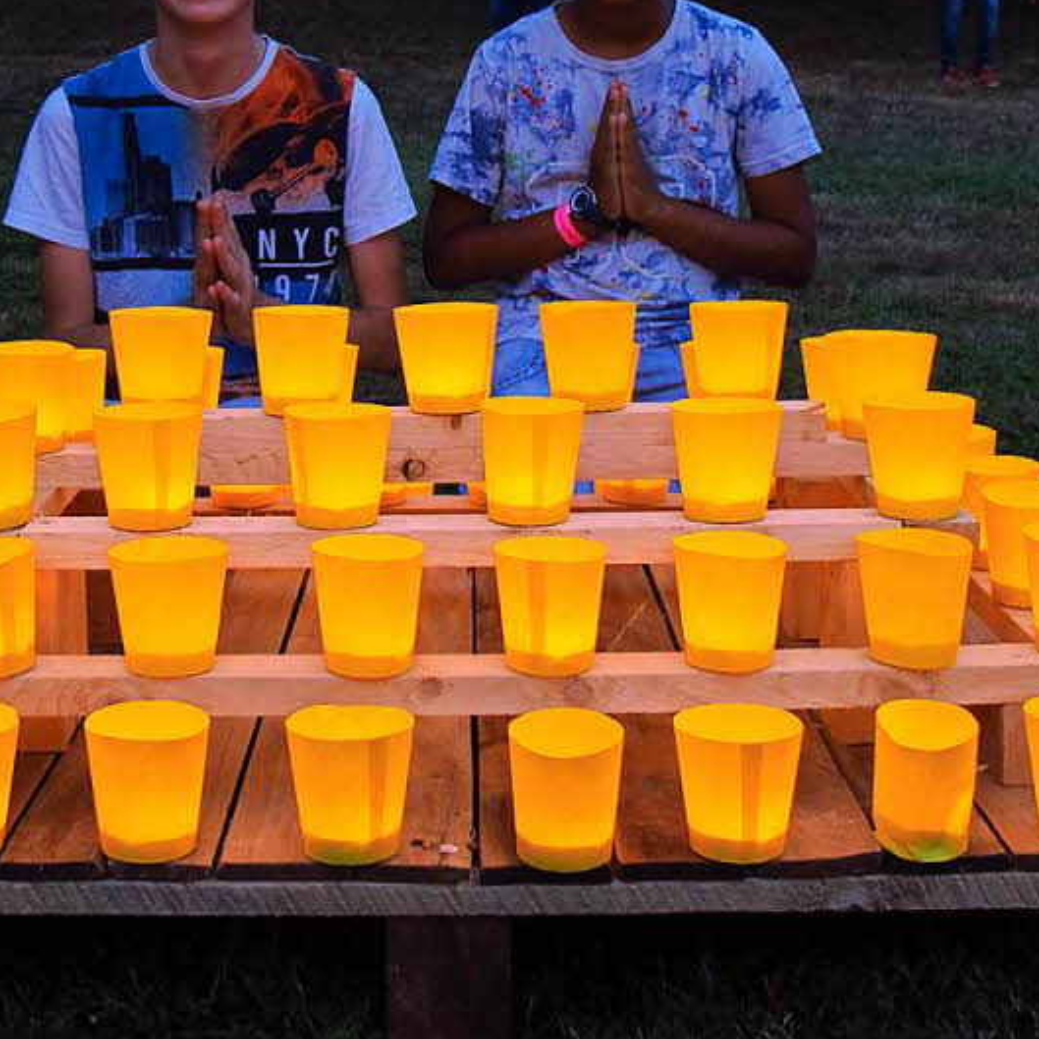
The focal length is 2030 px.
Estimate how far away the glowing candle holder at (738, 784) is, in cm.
215.4
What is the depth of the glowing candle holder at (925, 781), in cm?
217.4
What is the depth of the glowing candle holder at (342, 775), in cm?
214.5
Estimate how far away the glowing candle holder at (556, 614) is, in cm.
227.7
